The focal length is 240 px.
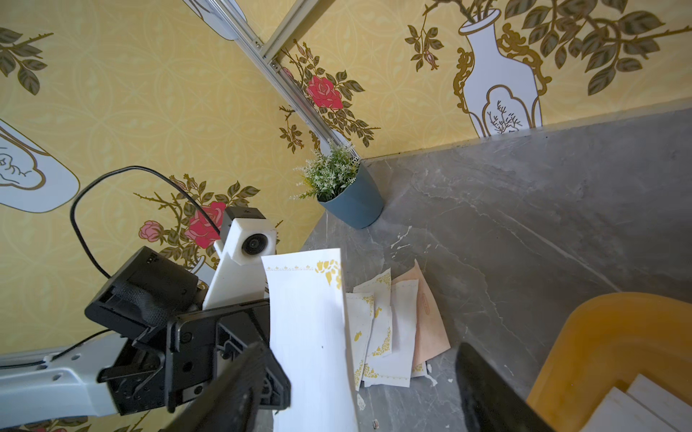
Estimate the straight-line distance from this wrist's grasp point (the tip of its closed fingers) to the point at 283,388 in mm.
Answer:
93

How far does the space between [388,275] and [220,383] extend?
410mm

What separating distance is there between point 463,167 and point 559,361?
0.38 m

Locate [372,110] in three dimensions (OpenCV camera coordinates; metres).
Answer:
(0.051, -0.274, 0.667)

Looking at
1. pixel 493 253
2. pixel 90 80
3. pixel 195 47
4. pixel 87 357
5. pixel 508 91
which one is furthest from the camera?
pixel 195 47

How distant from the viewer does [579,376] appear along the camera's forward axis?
22.9cm

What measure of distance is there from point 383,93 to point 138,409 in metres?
0.66

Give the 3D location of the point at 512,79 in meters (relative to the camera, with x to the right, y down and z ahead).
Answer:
(0.286, -0.234, 0.440)

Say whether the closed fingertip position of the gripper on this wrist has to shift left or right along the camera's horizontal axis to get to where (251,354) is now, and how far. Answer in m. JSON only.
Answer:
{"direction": "left", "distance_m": 0.037}

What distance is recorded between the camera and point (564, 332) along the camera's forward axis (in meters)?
0.22

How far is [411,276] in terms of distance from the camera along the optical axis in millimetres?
423

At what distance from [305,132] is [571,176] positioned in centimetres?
68.9

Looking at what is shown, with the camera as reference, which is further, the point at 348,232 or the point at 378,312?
the point at 348,232

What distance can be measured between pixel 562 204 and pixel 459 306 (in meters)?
0.20

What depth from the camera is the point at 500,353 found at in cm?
29.1

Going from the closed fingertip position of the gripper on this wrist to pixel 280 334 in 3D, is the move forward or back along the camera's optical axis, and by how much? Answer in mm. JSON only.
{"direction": "forward", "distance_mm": 70}

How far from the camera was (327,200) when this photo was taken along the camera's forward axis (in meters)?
0.56

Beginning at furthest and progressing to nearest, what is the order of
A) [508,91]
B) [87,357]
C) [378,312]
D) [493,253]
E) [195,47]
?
[195,47], [508,91], [378,312], [493,253], [87,357]

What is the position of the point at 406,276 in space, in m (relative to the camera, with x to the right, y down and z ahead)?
(0.094, 0.097, 0.432)

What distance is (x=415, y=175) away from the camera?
1.983 ft

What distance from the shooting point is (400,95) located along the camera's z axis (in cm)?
58.8

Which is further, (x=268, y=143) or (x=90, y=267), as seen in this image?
(x=268, y=143)

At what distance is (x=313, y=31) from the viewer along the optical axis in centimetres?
58.3

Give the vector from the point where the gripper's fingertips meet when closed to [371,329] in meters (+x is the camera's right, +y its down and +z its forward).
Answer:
(0.029, 0.128, 0.321)

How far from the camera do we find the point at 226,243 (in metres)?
0.20

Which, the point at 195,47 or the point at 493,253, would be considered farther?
the point at 195,47

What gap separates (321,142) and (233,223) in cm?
67.8
